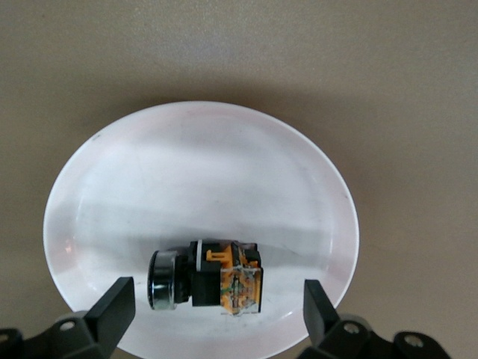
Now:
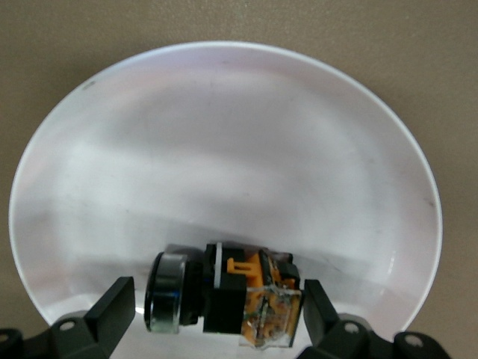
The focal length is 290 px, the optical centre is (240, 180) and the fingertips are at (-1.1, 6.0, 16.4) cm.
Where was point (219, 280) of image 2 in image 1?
[200, 266]
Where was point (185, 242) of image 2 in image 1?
[174, 240]
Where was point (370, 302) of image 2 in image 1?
[321, 275]
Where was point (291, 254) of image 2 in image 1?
[256, 244]
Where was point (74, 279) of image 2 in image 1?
[90, 272]
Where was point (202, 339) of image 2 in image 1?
[193, 312]
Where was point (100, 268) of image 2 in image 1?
[109, 263]
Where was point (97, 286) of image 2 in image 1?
[106, 276]
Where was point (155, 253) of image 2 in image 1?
[152, 250]
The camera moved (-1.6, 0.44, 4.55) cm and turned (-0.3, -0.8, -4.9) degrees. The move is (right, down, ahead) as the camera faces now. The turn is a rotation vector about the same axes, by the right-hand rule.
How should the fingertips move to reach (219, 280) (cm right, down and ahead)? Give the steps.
Same point in image 1: (200, 266)
Lens distortion: small
Corrected for the turn = (200, 266) rotated by (0.3, 0.8, 4.9) degrees = (197, 261)
Shift in x = 197 − 219 = -22 px
Pixels from centre = 197 − 240 = -43 px
Depth = (focal length × move right − pixels from centre × move ahead) / shift = (290 × (-1.6) − (-43) × 4.55) / (-22) = (-464 − (-195.65)) / (-22) = -268.35 / (-22) = 12.2 cm
Right of the camera = (x − centre x) × depth / focal length = (219 − 240) × 12.2 / 290 = -0.9 cm
Down from the camera = (y − centre y) × depth / focal length = (280 − 180) × 12.2 / 290 = 4.2 cm
Offset = (right, down, depth) − fingertips = (-0.9, 4.2, 12.2) − (-1.1, 6.0, 16.4) = (0.2, -1.8, -4.2) cm
Between the fingers? no
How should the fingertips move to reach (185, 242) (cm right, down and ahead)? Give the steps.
Same point in image 1: (174, 240)
Lens distortion: small
Corrected for the turn = (174, 240) rotated by (0.3, 0.8, 4.9) degrees = (174, 233)
Shift in x = 174 − 185 = -11 px
Pixels from centre = 174 − 240 = -66 px
Depth = (focal length × move right − pixels from centre × move ahead) / shift = (290 × (-1.6) − (-66) × 4.55) / (-11) = (-464 − (-300.3)) / (-11) = -163.7 / (-11) = 14.9 cm
Right of the camera = (x − centre x) × depth / focal length = (185 − 240) × 14.9 / 290 = -2.8 cm
Down from the camera = (y − centre y) × depth / focal length = (242 − 180) × 14.9 / 290 = 3.2 cm
Offset = (right, down, depth) − fingertips = (-2.8, 3.2, 14.9) − (-1.1, 6.0, 16.4) = (-1.7, -2.8, -1.5) cm
Between the fingers? no
